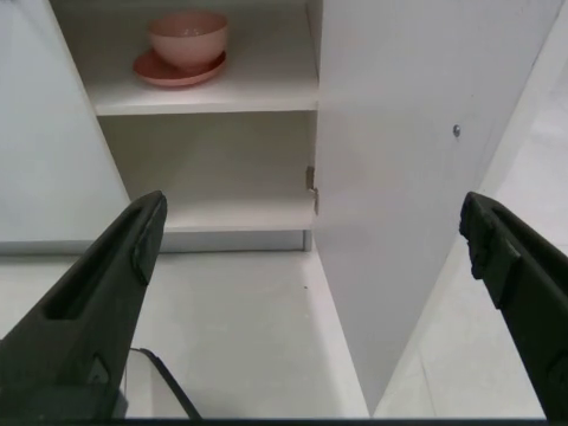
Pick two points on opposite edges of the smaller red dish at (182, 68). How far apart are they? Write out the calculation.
Actual size ≈ 16.0 cm
Edge pixels: (134, 67), (220, 70)
Size in the image = sqrt((220 - 134)^2 + (70 - 67)^2) = 86 px
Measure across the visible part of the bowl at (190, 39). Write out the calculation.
Actual size ≈ 12.8 cm
Edge pixels: (150, 39), (226, 39)
Size in the image = 226 - 150 = 76 px
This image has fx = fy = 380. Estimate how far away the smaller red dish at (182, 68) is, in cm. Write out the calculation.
Depth = focal length * actual size / size in the image = 380 * 16.0 / 86 = 70.7 cm
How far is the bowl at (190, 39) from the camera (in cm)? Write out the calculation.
Depth = focal length * actual size / size in the image = 380 * 12.8 / 76 = 64.0 cm
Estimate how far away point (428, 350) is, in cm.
76.3
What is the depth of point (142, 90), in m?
0.658
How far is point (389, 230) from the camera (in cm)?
41.5
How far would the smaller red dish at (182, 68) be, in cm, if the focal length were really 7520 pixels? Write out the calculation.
Depth = focal length * actual size / size in the image = 7520 * 16.0 / 86 = 1399.1 cm
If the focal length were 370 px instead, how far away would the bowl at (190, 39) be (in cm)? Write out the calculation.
Depth = focal length * actual size / size in the image = 370 * 12.8 / 76 = 62.3 cm
